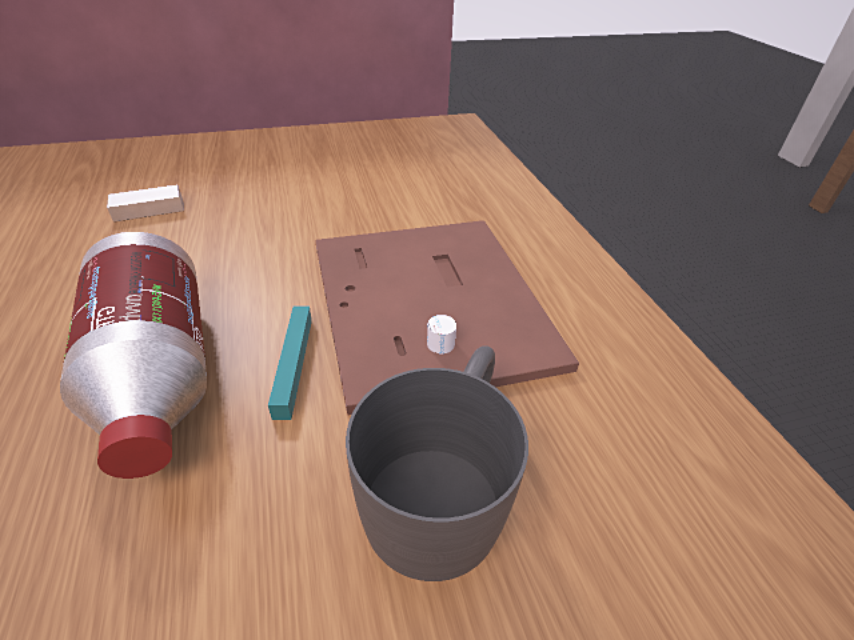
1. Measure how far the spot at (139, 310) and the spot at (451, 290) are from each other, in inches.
8 inches
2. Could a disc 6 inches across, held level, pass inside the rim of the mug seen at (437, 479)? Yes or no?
No
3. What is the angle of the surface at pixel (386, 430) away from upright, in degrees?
3 degrees
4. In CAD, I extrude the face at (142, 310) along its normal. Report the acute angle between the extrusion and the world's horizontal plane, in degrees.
70 degrees
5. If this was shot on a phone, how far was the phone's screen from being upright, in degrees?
42 degrees
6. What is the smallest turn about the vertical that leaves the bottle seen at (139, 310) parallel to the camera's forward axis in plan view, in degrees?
23 degrees
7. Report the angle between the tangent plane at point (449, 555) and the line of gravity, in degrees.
3 degrees
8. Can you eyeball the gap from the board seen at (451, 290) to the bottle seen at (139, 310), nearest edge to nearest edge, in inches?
3 inches
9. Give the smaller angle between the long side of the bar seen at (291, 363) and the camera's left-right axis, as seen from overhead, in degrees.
88 degrees
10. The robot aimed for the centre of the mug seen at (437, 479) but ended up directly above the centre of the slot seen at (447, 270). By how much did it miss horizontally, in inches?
8 inches
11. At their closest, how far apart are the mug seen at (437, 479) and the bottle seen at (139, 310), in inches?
3 inches
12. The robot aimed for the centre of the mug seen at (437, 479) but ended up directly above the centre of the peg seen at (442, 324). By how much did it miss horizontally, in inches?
4 inches
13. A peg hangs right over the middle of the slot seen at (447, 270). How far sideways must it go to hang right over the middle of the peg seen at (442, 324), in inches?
3 inches
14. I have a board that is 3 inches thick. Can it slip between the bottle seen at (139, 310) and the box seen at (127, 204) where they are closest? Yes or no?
Yes
